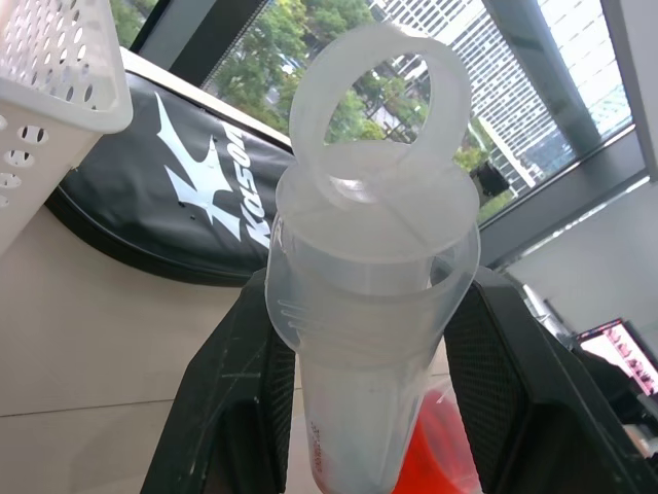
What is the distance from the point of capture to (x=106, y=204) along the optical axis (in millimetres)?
229

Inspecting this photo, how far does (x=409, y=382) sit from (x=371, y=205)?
0.037 metres

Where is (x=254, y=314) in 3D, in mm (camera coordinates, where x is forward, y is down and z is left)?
(70, 11, 14)

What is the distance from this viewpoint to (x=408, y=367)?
0.250 feet

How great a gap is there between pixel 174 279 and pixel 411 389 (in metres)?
0.207

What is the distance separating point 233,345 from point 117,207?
20.6 cm

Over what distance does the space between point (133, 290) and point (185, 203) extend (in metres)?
0.075

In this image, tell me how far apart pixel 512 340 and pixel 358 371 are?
0.089 feet

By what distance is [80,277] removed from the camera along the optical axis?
209 millimetres

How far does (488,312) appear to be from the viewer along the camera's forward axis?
69 millimetres

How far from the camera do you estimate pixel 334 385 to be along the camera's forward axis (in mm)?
79

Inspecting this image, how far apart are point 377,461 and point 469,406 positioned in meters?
0.030

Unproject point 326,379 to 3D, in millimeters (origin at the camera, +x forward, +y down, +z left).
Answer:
(78, 25, 2)

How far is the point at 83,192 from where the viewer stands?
221mm

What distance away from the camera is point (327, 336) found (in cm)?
7.0

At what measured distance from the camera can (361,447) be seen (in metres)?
0.091

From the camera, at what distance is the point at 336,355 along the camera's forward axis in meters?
0.072

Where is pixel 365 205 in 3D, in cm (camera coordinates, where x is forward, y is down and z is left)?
(6.8, -0.8, -0.5)
